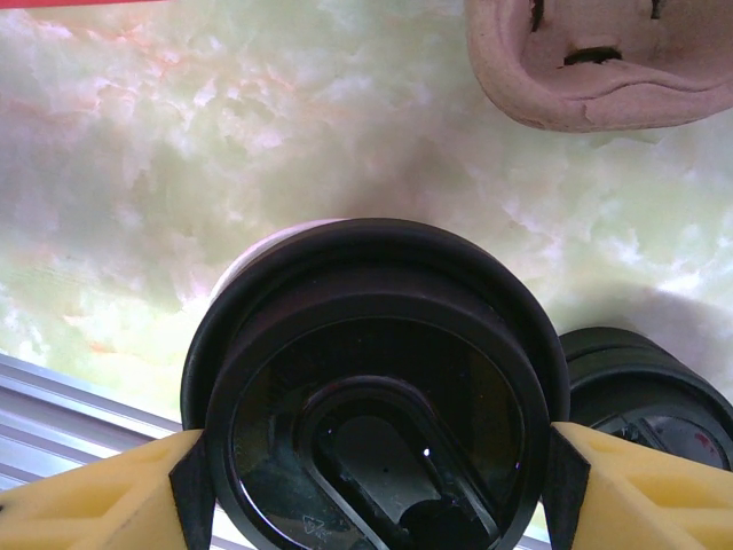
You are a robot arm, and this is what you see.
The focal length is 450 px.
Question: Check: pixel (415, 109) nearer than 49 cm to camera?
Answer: Yep.

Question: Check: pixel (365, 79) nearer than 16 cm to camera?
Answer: Nope.

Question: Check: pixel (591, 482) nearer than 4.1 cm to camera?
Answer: Nope.

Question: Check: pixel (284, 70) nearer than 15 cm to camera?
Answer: Nope.

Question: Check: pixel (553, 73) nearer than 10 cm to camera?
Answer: Nope.

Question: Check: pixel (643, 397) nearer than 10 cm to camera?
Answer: Nope.

